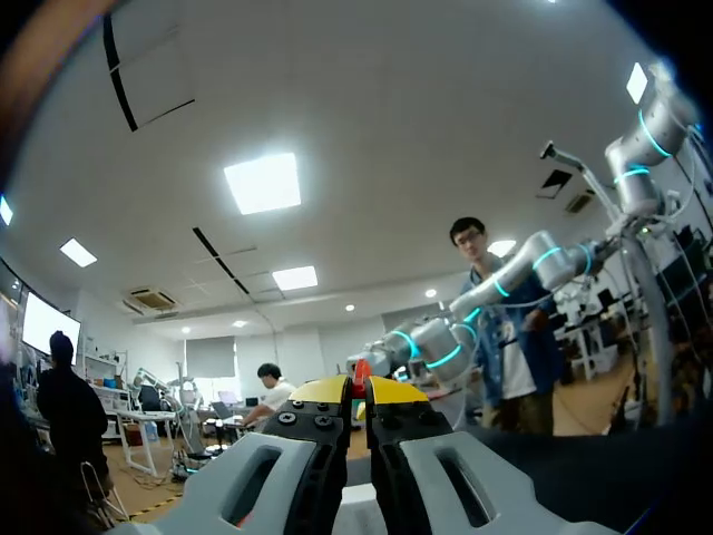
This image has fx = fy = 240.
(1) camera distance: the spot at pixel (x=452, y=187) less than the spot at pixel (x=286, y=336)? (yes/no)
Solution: Yes
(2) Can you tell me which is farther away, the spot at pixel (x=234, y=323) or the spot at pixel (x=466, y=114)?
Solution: The spot at pixel (x=234, y=323)
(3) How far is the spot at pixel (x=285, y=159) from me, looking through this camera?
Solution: 1.58 meters
